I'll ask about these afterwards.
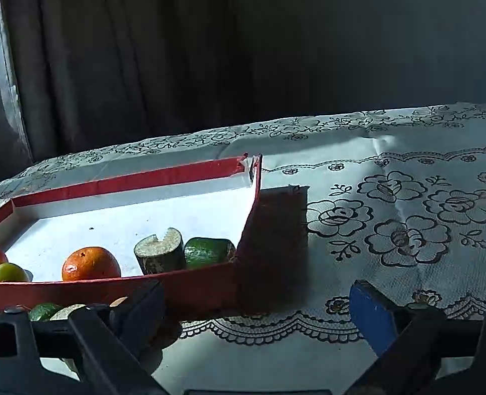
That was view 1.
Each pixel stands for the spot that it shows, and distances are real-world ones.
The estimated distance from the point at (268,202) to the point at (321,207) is 5.5 cm.
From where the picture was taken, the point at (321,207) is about 32.9 cm away.
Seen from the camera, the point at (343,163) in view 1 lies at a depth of 41.1 cm.
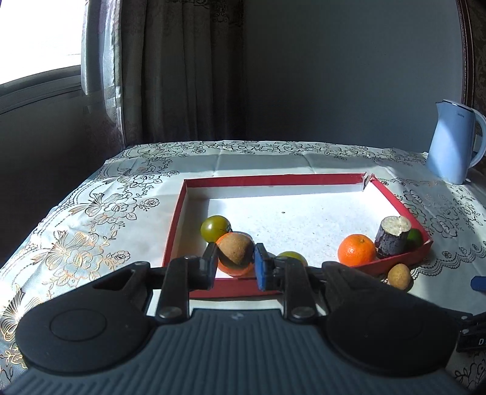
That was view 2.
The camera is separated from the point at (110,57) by 50.3 cm.
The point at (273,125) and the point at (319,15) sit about 73.8 cm from each other.
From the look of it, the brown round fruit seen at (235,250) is 20.3 cm from the camera.
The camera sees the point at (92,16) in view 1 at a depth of 82.7 cm.
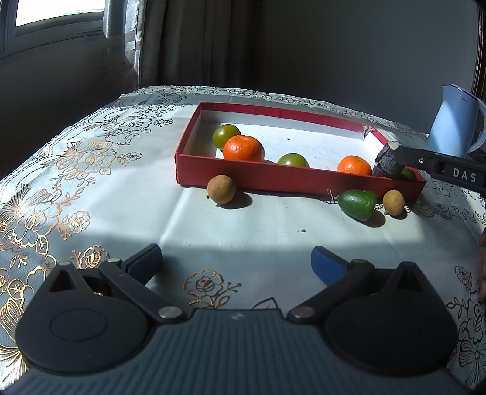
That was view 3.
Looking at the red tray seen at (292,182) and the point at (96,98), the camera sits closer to the red tray seen at (292,182).
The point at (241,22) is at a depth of 92.7 cm.
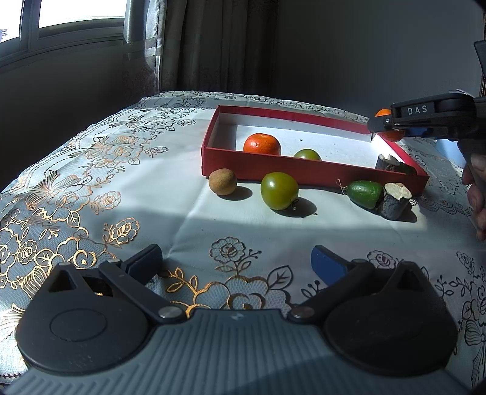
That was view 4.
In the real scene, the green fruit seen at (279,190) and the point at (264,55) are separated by 125.2 cm, point to point.
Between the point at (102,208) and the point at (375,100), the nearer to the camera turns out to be the point at (102,208).
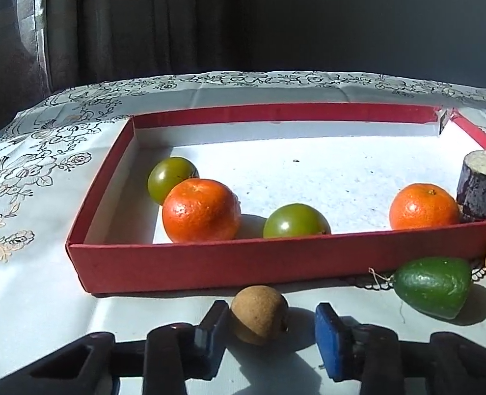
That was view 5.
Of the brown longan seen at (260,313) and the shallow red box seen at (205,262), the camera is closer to the brown longan.
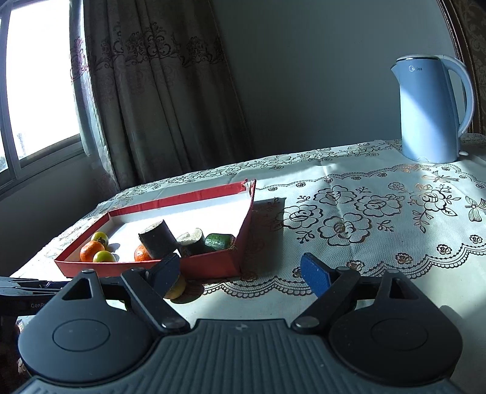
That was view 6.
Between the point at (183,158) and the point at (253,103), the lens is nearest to the point at (183,158).
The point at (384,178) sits 33.6 cm from the camera.
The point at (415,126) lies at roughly 35.5 cm from the camera.
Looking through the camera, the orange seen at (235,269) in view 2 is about 19.9 cm away.
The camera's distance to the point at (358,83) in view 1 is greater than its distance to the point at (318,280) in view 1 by 93.9 cm.
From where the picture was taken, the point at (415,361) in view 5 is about 8.2 cm away.
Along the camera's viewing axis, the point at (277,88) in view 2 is 117.8 cm out.
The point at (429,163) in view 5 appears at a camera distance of 29.4 cm.
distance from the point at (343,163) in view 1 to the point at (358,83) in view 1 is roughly 88.2 cm
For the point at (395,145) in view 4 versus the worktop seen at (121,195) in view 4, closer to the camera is the worktop seen at (121,195) in view 4.
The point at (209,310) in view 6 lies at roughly 18.5 cm from the camera.
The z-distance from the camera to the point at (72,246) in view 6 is 31.8 cm.
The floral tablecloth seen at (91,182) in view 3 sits 20.7 cm from the camera.
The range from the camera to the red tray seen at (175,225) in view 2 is 24.8 cm.
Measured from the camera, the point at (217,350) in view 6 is 4.6 cm away.
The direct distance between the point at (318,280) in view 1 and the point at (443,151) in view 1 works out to 27.0 cm.
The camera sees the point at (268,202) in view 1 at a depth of 35.9 cm.
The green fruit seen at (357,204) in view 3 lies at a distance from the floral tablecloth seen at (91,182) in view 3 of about 27.1 cm.
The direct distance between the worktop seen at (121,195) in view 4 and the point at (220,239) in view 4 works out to 11.2 cm.
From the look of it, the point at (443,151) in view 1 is 39.8 cm from the camera.
